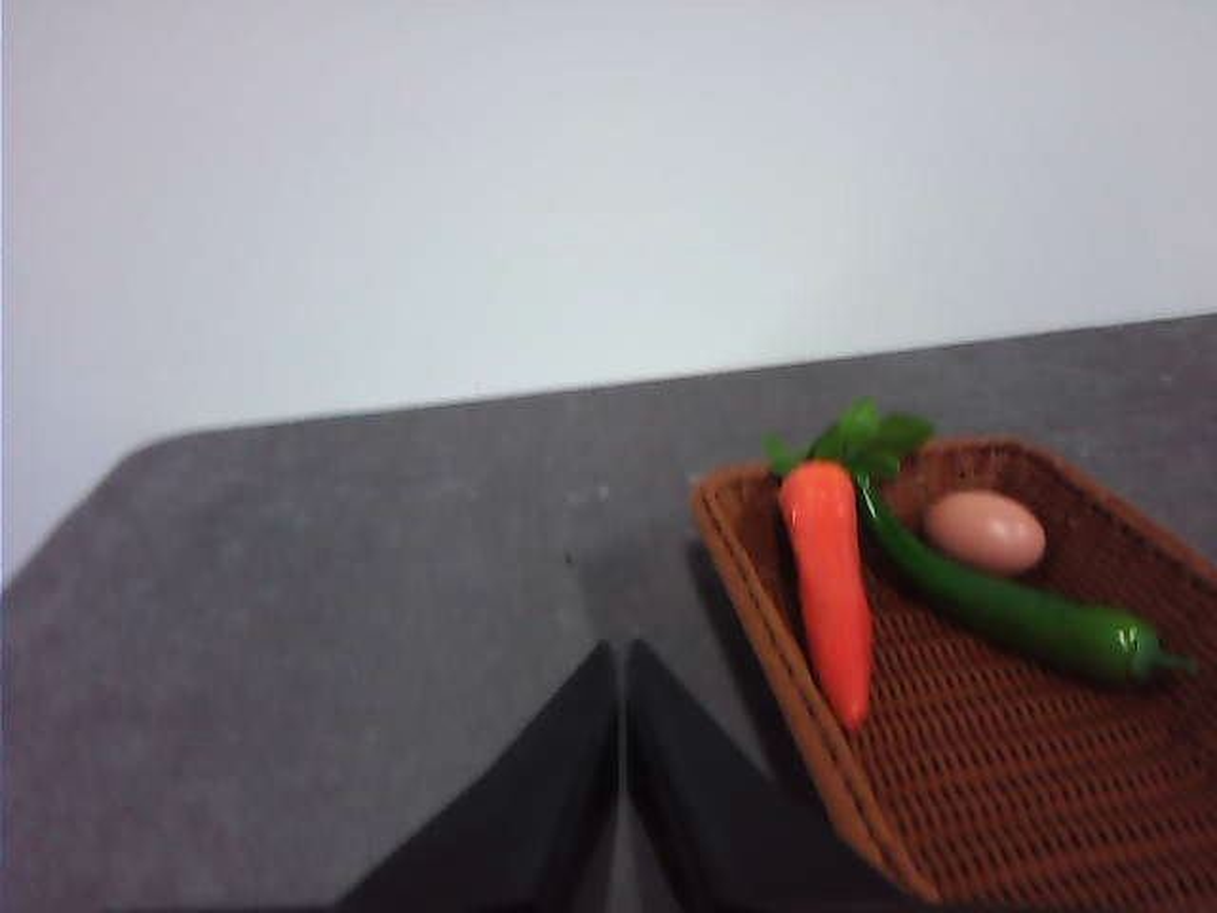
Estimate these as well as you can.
I want a half-size crop that includes the carrot. Which half do I discard, left or right?
Left
To move the basket at (989,763) closer to the middle of the picture, which way would it have to go, right or left?
Left
